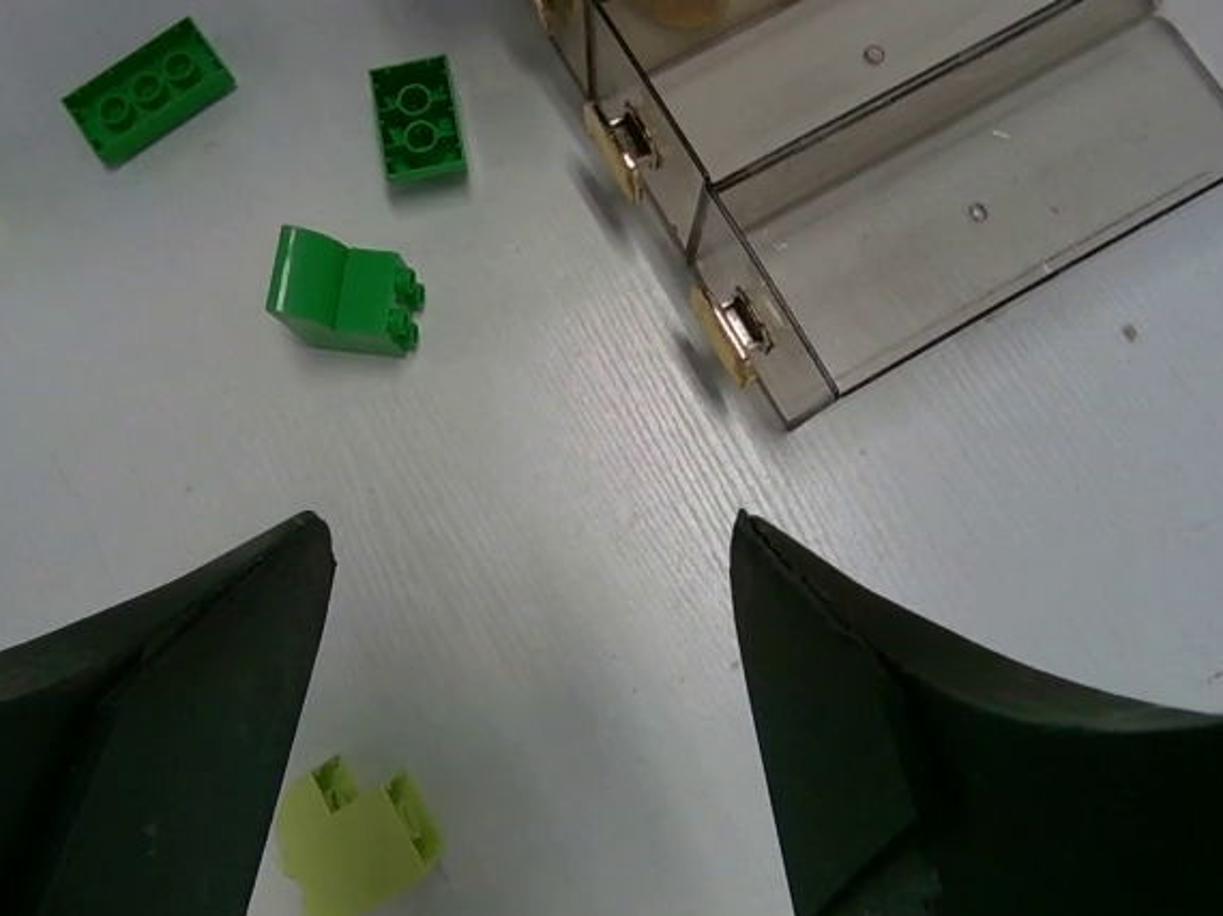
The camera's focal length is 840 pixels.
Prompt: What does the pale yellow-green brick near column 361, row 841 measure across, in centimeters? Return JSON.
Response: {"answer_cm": 5.2}

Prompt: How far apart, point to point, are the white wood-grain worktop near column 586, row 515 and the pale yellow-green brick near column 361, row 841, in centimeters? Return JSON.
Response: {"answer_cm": 13.4}

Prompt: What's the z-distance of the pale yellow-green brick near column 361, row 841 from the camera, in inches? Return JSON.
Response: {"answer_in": 10.6}

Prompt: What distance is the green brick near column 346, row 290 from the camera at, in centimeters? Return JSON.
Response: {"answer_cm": 30.3}

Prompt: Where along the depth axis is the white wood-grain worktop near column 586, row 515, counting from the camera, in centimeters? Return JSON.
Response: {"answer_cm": 31.8}

